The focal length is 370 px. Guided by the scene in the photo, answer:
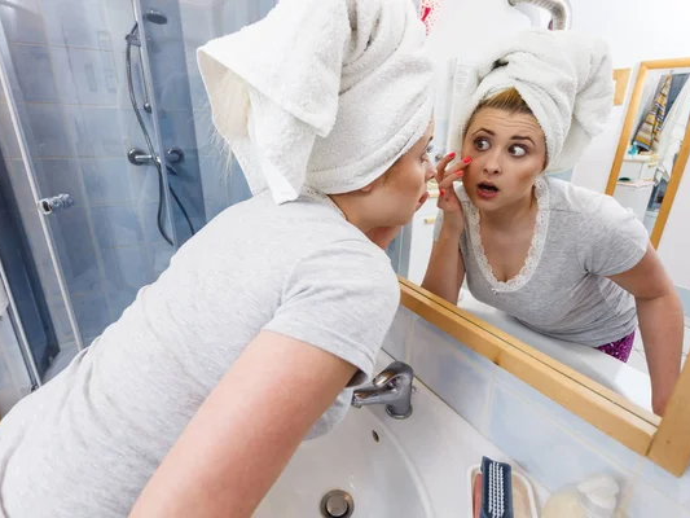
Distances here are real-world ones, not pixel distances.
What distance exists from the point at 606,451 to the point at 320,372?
403mm

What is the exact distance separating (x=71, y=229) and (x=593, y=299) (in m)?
1.82

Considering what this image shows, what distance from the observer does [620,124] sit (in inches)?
22.4

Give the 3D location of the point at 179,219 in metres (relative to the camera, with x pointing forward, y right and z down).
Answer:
(1.61, -0.70, -0.17)

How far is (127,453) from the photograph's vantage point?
1.43ft

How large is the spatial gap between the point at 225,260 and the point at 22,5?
5.32ft

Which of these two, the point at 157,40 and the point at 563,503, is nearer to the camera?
the point at 563,503

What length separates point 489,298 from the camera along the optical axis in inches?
28.7

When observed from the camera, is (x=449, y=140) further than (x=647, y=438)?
Yes

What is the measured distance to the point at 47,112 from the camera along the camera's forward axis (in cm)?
147

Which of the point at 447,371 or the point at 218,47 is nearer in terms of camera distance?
the point at 218,47

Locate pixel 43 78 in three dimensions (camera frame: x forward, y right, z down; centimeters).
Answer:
(144, -113, -68)

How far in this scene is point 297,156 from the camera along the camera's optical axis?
434 mm

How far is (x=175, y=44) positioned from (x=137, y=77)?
26cm

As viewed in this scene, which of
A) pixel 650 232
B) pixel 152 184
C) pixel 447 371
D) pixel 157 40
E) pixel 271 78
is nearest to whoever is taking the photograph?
pixel 271 78

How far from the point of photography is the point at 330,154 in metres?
0.50

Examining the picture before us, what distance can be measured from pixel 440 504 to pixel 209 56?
69 cm

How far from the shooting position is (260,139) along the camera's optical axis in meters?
0.44

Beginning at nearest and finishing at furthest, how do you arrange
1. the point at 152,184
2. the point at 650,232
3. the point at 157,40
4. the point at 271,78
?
the point at 271,78 → the point at 650,232 → the point at 157,40 → the point at 152,184

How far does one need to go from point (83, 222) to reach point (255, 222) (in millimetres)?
1527

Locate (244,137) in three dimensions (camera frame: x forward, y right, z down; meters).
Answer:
(0.59, -0.16, -0.19)

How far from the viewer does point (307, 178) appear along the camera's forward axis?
20.7 inches

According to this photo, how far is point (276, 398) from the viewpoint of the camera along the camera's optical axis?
327 millimetres
